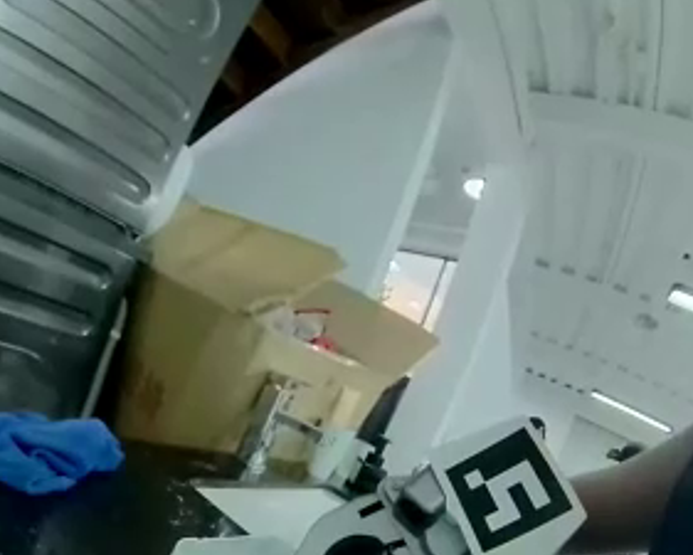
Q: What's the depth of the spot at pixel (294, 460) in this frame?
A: About 763 millimeters.
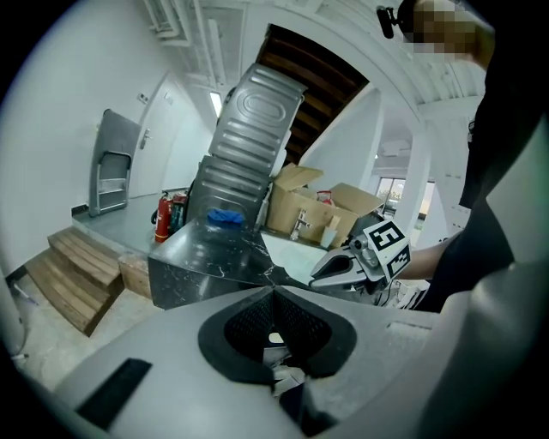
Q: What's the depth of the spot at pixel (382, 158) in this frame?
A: About 4643 millimeters.
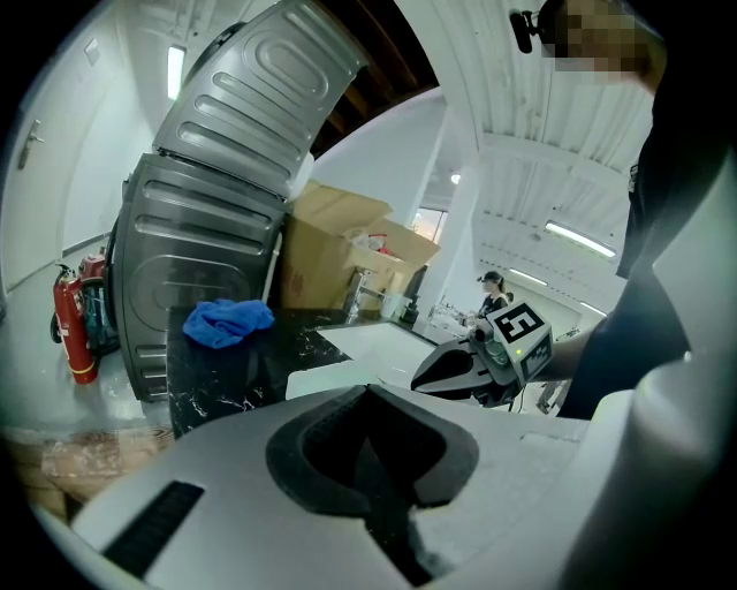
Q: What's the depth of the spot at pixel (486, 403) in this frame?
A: About 212 millimeters.
